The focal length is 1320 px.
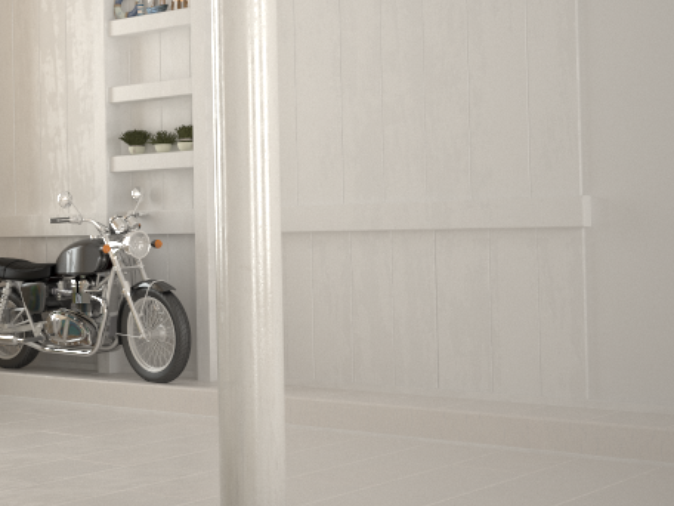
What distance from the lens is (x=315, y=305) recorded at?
8.59 m

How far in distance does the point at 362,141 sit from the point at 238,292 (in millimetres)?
3707

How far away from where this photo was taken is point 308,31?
8.57 metres

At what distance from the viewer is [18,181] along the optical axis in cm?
990

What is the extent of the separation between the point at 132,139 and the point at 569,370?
10.7 feet

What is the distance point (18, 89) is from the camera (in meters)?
9.89

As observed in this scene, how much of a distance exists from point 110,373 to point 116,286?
26.8 inches

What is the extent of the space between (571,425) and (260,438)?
276 centimetres

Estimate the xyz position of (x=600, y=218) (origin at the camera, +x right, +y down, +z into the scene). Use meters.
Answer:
(1.37, -0.19, 7.71)

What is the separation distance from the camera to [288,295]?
8.69 meters

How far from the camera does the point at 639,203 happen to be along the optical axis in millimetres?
7607

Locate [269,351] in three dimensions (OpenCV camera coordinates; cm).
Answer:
(-24, 35, 484)

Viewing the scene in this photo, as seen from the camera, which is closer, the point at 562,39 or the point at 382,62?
the point at 562,39

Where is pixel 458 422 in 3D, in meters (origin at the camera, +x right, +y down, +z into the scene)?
(0.62, 0.90, 7.49)

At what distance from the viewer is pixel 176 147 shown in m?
9.12

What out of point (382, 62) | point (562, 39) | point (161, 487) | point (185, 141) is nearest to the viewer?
point (161, 487)

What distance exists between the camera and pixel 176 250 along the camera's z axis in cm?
914

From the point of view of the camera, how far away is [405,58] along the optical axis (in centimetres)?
824

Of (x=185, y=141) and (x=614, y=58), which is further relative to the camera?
(x=185, y=141)

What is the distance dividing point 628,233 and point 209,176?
2629 millimetres

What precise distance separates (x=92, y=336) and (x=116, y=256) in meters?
0.61

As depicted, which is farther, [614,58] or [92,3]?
[92,3]

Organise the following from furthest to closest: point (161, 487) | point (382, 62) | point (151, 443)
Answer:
point (382, 62)
point (151, 443)
point (161, 487)
